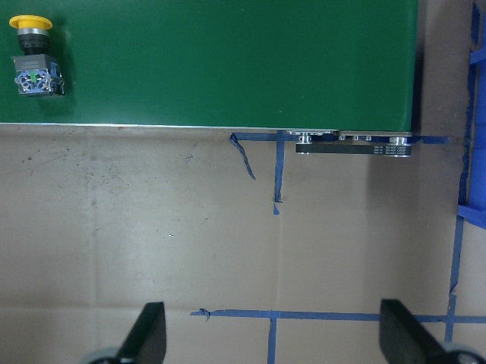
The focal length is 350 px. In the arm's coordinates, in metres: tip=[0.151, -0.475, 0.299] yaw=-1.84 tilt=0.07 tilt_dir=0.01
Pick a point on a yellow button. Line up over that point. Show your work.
Yellow button: at (20, 22)
Spot straight below the gripper: (259, 216)
Gap right in the image ≈ -0.244 m
Gap up in the image ≈ 0.222 m
Image right, in the arm's axes = (cos(yaw), sin(yaw)) = (cos(-1.84), sin(-1.84)) = (-0.266, -0.964)
Image up, in the arm's axes = (-sin(yaw), cos(yaw)) = (0.964, -0.266)
Move = gap right × image right + gap up × image up = -0.244 × (-0.266, -0.964) + 0.222 × (0.964, -0.266) = (0.279, 0.176) m
Goal = tip + move = (0.151, -0.475) + (0.279, 0.176) = (0.430, -0.299) m
Length of the move = √(0.279² + 0.176²) = 0.330 m
Lined up already (within 0.02 m)? 0.330 ≥ 0.02, so no
